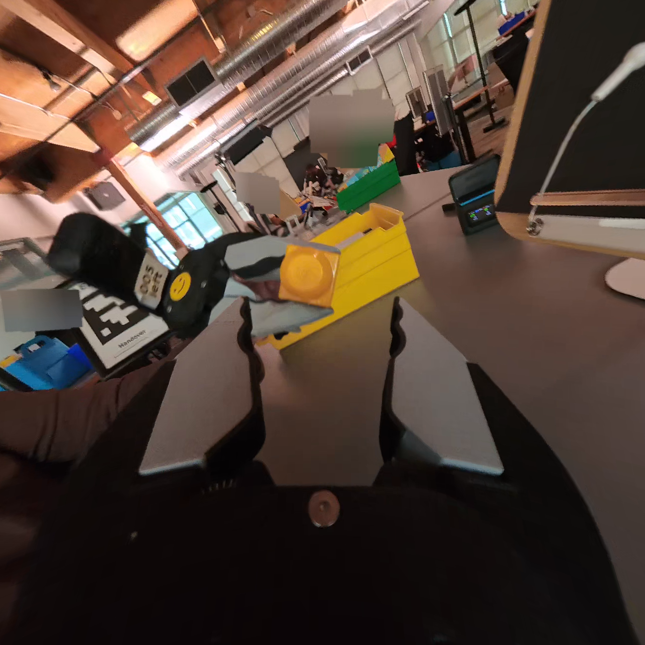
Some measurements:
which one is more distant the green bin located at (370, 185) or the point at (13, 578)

the green bin located at (370, 185)

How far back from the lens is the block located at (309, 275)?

approx. 5.8 in

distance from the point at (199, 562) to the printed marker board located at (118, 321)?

approx. 36.7 in

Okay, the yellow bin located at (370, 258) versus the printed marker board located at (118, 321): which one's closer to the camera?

the yellow bin

